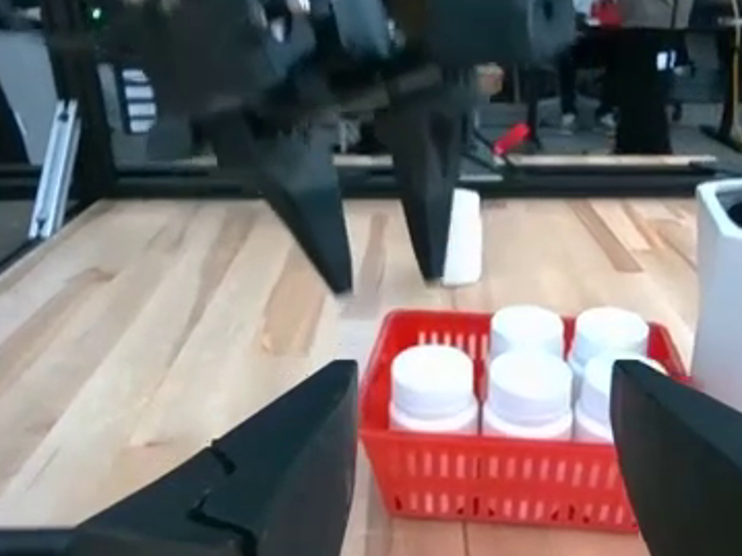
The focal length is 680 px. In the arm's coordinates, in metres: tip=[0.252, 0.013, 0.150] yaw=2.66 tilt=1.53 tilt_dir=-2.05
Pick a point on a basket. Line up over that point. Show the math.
Basket: at (482, 410)
Where the gripper would land: below the image
Error right in the image ≈ 0.004 m
Error up in the image ≈ 0.156 m
Image right, in the arm's axes = (cos(yaw), sin(yaw)) = (cos(2.66), sin(2.66)) = (-0.886, 0.463)
Image up, in the arm's axes = (-sin(yaw), cos(yaw)) = (-0.463, -0.886)
Move = error right × image right + error up × image up = 0.004 × (-0.886, 0.463) + 0.156 × (-0.463, -0.886) = (-0.076, -0.136) m
Goal = tip + move = (0.252, 0.013) + (-0.076, -0.136) = (0.176, -0.123) m
Length of the move = √((-0.076)² + (-0.136)²) = 0.156 m
Already lined up (within 0.02 m)? 0.156 ≥ 0.02, so no
